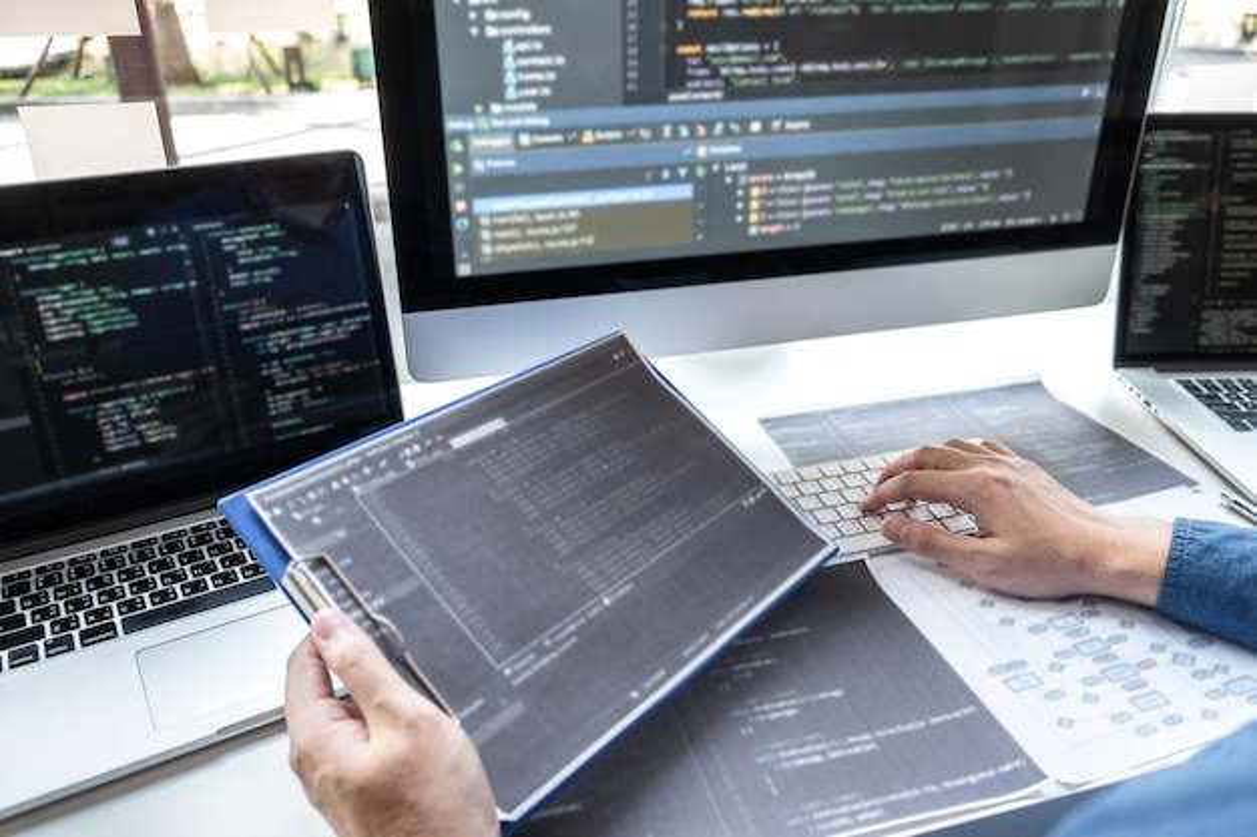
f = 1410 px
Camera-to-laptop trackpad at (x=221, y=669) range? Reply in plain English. I'd say 80.0 cm.
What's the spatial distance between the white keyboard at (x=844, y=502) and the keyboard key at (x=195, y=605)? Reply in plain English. It comes to 41.7 cm.
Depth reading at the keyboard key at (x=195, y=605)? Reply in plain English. Looks like 83.8 cm.
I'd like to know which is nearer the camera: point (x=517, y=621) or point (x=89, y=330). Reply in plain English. Point (x=517, y=621), it seems.
